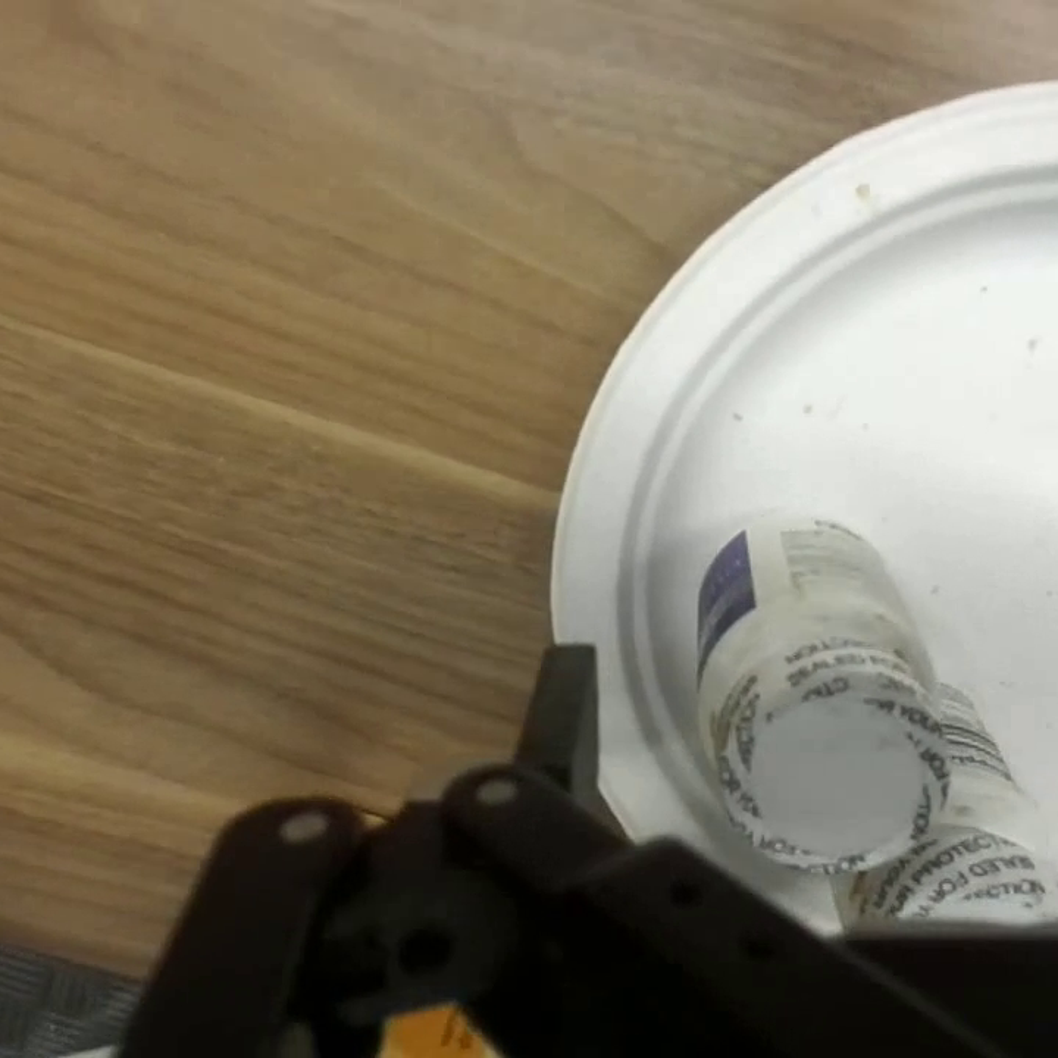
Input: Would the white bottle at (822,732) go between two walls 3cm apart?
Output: Nope
